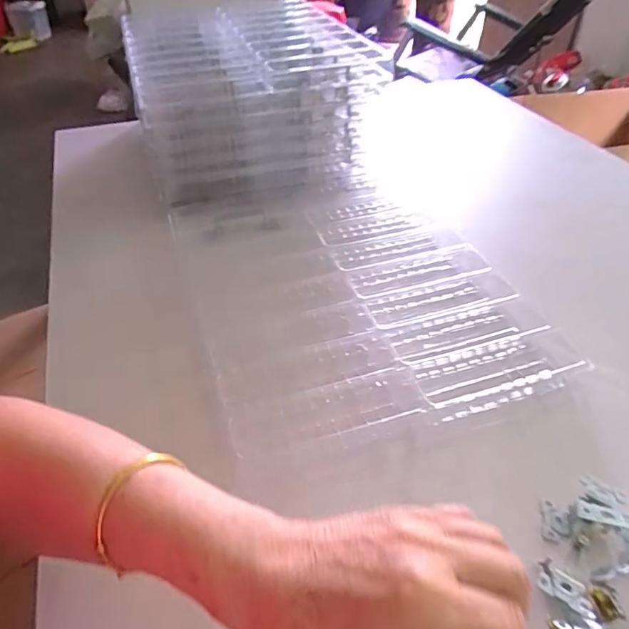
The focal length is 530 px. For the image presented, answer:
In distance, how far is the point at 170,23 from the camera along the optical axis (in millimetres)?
845

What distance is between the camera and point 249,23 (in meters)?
0.849

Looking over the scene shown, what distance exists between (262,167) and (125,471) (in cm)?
57.1

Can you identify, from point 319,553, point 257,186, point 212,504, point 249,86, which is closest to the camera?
point 319,553

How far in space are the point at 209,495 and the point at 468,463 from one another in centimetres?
25.1

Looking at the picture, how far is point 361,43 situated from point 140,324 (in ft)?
1.833

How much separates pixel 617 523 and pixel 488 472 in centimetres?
10.2

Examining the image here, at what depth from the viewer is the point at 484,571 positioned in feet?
0.772

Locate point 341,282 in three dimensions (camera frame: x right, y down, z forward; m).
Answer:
(0.032, -0.037, 0.606)

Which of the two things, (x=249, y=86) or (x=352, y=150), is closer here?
(x=249, y=86)

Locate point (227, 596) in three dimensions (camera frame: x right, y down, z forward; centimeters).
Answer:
(-4.0, 13.0, 24.3)

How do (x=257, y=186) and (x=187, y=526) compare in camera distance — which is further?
(x=257, y=186)

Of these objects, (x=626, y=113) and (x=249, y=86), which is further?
(x=626, y=113)

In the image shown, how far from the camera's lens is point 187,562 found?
255 millimetres

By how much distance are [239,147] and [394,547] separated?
633 mm

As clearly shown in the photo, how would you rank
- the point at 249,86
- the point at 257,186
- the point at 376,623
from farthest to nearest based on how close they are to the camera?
the point at 257,186 → the point at 249,86 → the point at 376,623

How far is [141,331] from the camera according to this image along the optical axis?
0.584 meters

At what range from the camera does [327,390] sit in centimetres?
48.4

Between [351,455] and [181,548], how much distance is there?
206 millimetres

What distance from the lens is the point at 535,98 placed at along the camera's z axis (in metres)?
2.408

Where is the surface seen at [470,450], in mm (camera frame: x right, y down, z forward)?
(134, 117, 452)

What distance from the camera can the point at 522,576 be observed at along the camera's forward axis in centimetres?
23.7

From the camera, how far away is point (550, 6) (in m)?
2.159
